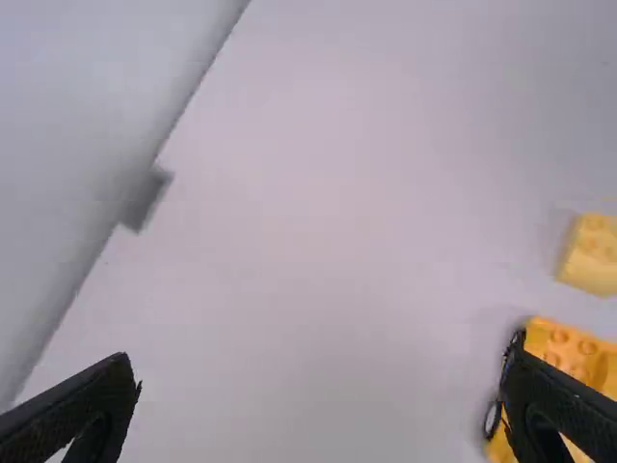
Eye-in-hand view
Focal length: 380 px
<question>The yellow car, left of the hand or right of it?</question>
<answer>right</answer>
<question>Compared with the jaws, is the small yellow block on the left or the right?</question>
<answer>right</answer>
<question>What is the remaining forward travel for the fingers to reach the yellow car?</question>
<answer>104mm</answer>
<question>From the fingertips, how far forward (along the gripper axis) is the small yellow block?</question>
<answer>144mm</answer>
